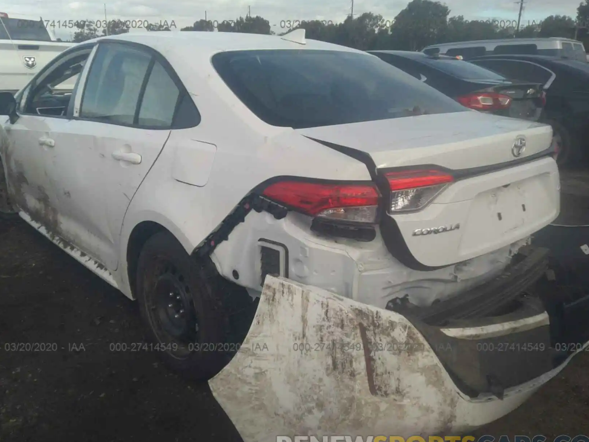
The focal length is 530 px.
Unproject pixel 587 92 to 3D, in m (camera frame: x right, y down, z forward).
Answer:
(3.88, -1.70, 7.09)

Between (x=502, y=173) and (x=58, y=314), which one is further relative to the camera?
(x=58, y=314)

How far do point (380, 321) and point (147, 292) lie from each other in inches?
58.8

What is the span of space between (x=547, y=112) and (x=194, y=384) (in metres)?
6.62

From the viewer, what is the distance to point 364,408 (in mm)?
1694

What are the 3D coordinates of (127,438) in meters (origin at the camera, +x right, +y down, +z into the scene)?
(-0.73, 0.95, 2.33)

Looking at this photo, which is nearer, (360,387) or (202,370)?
(360,387)

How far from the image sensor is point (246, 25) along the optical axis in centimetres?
1922

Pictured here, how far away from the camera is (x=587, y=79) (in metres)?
7.15

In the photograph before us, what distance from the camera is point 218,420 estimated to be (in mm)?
2475

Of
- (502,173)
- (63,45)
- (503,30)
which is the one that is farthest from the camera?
(503,30)

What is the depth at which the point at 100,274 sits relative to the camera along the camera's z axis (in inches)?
124

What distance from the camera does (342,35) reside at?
32293 millimetres

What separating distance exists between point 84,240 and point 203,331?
1346 mm

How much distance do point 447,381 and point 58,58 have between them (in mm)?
3316

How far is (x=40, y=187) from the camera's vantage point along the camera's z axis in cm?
373

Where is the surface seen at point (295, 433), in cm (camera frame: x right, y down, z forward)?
(0, 72, 180)

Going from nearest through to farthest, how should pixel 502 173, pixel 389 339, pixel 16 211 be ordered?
pixel 389 339
pixel 502 173
pixel 16 211

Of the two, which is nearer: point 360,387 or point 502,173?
point 360,387

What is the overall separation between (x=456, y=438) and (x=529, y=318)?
0.57 m

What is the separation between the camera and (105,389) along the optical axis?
264 cm

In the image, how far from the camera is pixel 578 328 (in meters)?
2.49

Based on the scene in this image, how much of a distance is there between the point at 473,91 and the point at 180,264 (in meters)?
4.48
